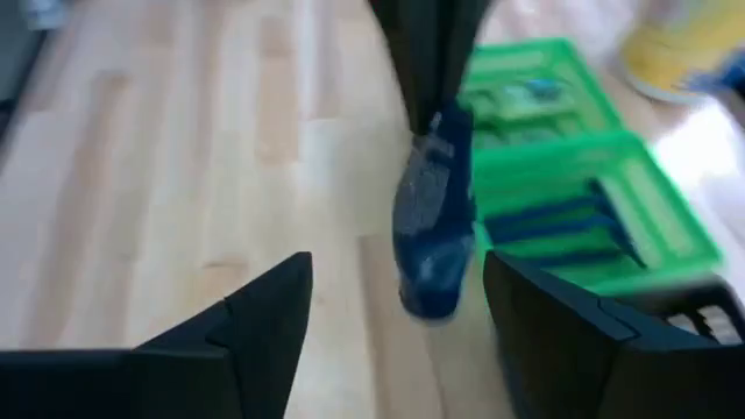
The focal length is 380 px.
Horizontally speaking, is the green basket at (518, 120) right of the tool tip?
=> yes
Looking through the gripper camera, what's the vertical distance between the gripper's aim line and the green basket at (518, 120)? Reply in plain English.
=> In the wrist camera image, the vertical offset of the green basket at (518, 120) from the gripper's pointing line is 1.2cm up.
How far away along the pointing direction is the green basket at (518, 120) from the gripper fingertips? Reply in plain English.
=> The axial distance from the jaws to the green basket at (518, 120) is 22.9cm.
